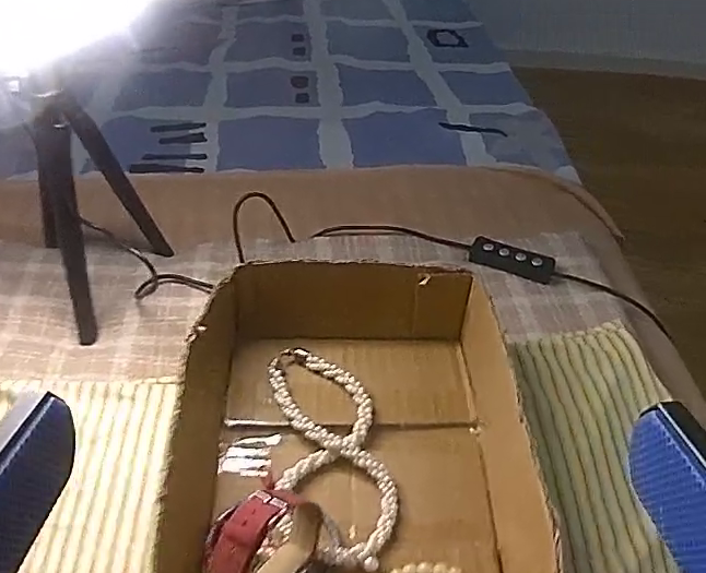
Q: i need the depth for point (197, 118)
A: 765 millimetres.
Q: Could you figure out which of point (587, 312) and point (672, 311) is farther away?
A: Point (672, 311).
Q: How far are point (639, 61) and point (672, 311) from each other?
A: 1059 millimetres.
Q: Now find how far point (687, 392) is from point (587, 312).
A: 101 millimetres.
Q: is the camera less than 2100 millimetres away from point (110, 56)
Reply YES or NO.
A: YES.
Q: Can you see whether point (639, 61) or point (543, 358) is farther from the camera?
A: Point (639, 61).
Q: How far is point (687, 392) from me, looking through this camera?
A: 455 millimetres.
